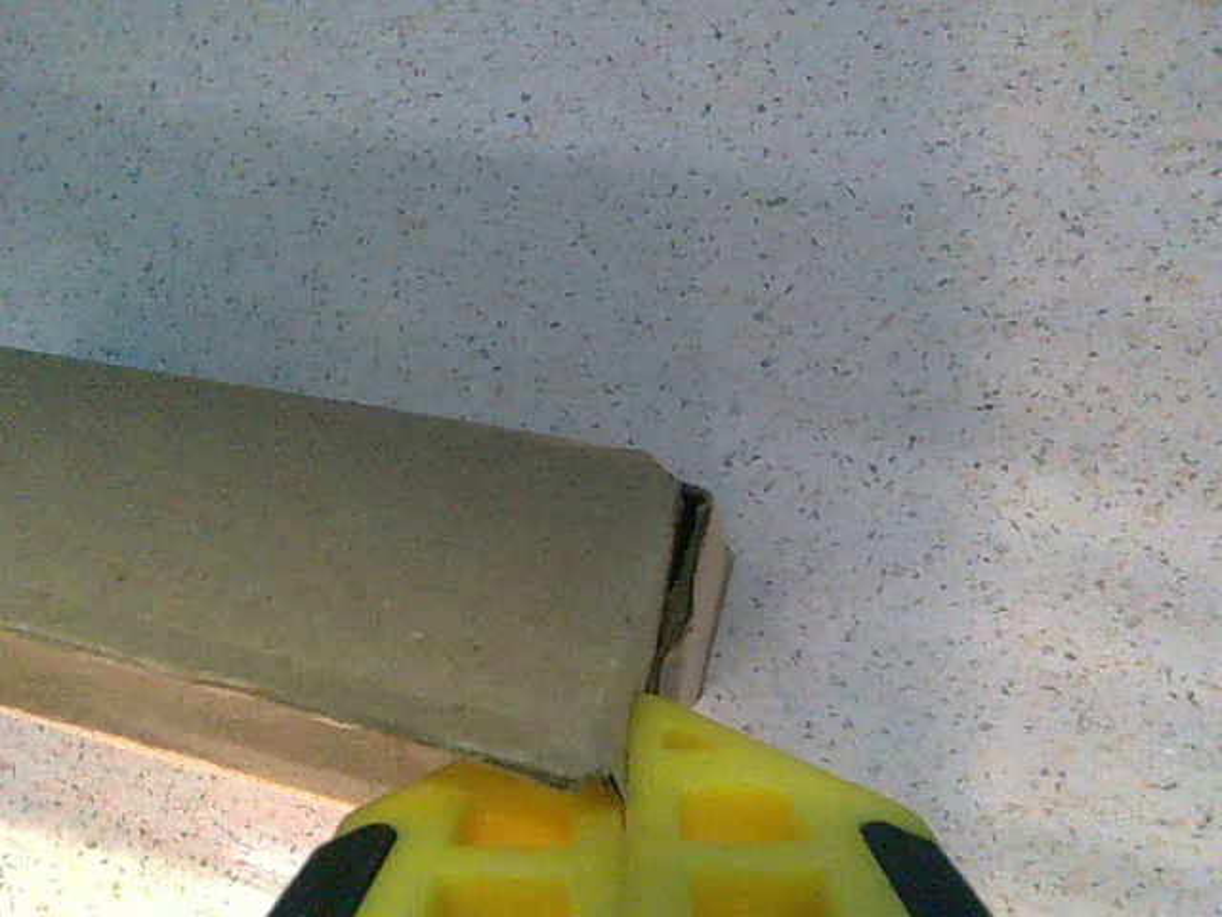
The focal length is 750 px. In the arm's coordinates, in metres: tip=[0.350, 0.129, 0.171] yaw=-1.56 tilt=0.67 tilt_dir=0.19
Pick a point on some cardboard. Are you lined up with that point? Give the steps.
Cardboard: at (312, 593)
Where the gripper would land if lowered straight down: (689, 666)
Error right in the picture: about -0.039 m
Error up in the picture: about 0.018 m
Picture right, in the arm's axes = (cos(yaw), sin(yaw)) = (cos(-1.56), sin(-1.56)) = (0.011, -1.000)
Picture up, in the arm's axes = (-sin(yaw), cos(yaw)) = (1.000, 0.011)
Move = error right * picture right + error up * picture up = -0.039 * (0.011, -1.000) + 0.018 * (1.000, 0.011) = (0.018, 0.039) m
New position = tip + move = (0.350, 0.129) + (0.018, 0.039) = (0.368, 0.168) m
Distance to move = sqrt(0.018^2 + 0.039^2) = 0.043 m
Lined up (within 0.02 m)? 0.043 >= 0.02, so no
